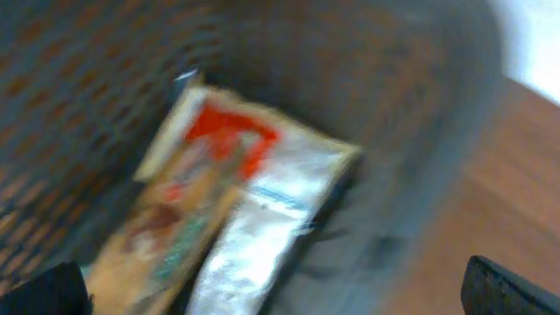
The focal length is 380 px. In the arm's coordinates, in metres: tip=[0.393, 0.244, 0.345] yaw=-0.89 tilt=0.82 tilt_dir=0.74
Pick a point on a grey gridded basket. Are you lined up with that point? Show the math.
Grey gridded basket: at (329, 21)
Spot straight below the gripper: (292, 289)
Gap right in the image ≈ 0.033 m
Gap up in the image ≈ 0.206 m
Image right, in the arm's axes = (cos(yaw), sin(yaw)) = (cos(-0.89), sin(-0.89)) = (0.629, -0.777)
Image up, in the arm's axes = (-sin(yaw), cos(yaw)) = (0.777, 0.629)
Move = gap right × image right + gap up × image up = 0.033 × (0.629, -0.777) + 0.206 × (0.777, 0.629) = (0.181, 0.104) m
New position = tip + move = (0.393, 0.244) + (0.181, 0.104) = (0.574, 0.348) m
Length of the move = √(0.181² + 0.104²) = 0.209 m
Lined up (within 0.02 m)? 0.209 ≥ 0.02, so no
